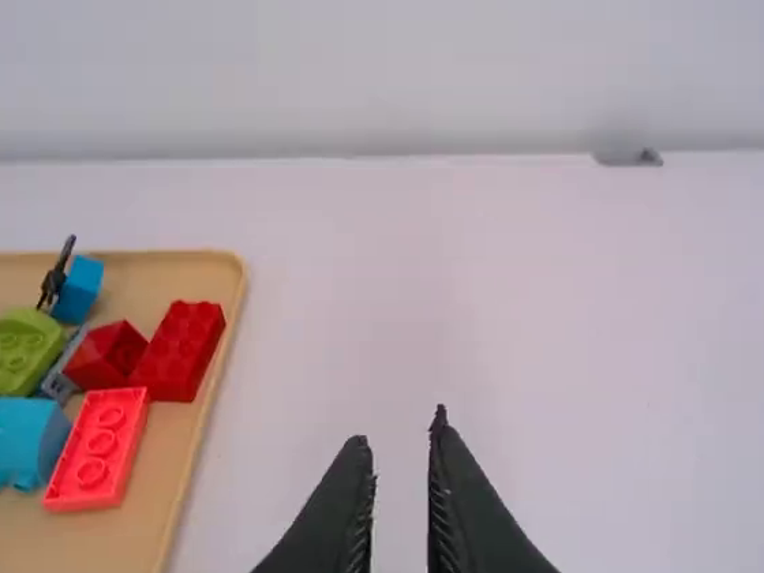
- Is the width of the bright red brick seen at (97,449) above 7cm?
- no
- which of the dark red brick seen at (180,349) and the bright red brick seen at (97,449) does the camera see from farther away
Reply in plain English.
- That's the dark red brick.
- How long would the bright red brick seen at (97,449) be if I held it up to a ruler? Reply in plain English.
- Approximately 6.3cm.
- What depth would a depth sensor at the camera report for the smaller dark red block seen at (105,352)? Reply in plain English.
- The camera is 29.0cm from the smaller dark red block seen at (105,352).
